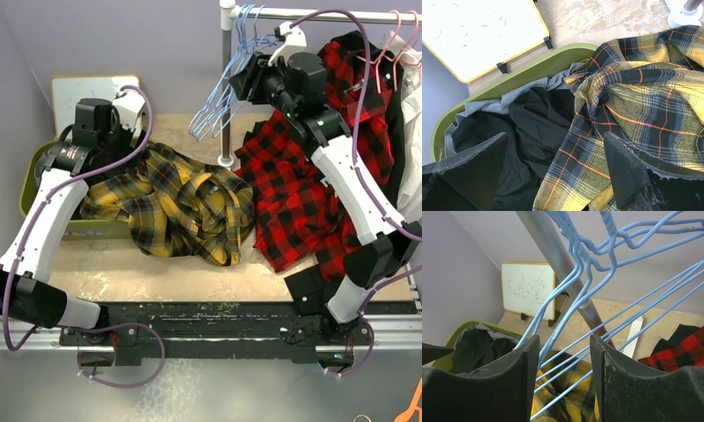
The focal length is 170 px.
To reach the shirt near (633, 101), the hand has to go right.
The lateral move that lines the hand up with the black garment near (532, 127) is 4.6 centimetres to the left.
